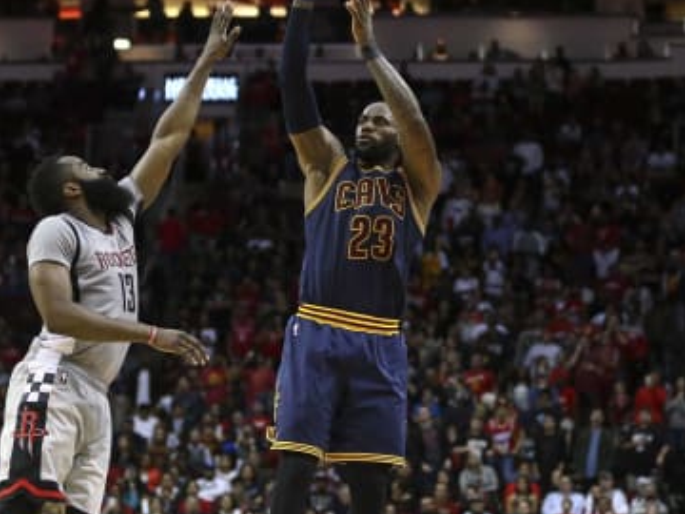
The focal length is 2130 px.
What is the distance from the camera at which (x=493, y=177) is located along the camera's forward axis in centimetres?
3308

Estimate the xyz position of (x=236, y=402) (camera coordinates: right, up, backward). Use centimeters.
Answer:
(-135, -186, -2727)

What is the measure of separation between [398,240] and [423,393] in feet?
55.7

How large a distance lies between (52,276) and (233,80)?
28567 mm

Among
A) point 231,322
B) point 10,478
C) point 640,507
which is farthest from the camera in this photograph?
point 231,322

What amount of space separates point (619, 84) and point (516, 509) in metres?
15.5

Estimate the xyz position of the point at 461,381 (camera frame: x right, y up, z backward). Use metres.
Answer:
(1.46, -1.53, -26.26)

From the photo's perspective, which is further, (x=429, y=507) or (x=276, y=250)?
(x=276, y=250)

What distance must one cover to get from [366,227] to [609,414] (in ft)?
56.1

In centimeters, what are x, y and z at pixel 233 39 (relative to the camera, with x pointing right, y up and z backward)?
(-49, 98, -961)

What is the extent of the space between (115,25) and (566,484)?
19.2 meters

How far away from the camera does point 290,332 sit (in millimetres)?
9432

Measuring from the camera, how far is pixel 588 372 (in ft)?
87.3

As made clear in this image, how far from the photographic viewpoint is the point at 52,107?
36994 millimetres

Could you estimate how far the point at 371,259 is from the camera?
9287 millimetres

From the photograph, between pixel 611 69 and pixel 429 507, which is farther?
pixel 611 69

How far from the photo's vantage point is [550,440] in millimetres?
24542

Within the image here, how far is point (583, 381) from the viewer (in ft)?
87.0

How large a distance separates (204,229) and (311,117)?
76.8 ft

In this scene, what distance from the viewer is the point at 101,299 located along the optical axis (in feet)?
29.9

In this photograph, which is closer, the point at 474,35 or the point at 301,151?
the point at 301,151

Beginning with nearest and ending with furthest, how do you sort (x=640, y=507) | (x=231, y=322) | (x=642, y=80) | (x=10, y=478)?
(x=10, y=478)
(x=640, y=507)
(x=231, y=322)
(x=642, y=80)

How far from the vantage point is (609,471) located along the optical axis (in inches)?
952
